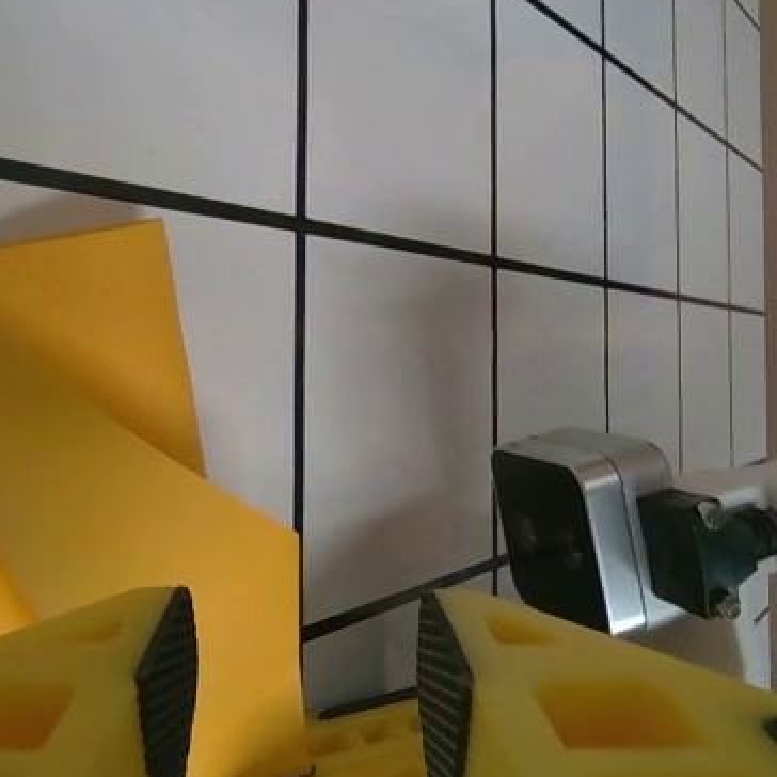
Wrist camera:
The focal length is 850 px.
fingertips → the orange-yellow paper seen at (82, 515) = 7.4 cm
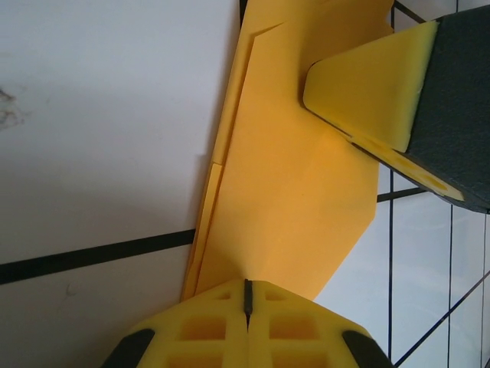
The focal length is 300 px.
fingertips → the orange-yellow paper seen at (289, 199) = 3.6 cm
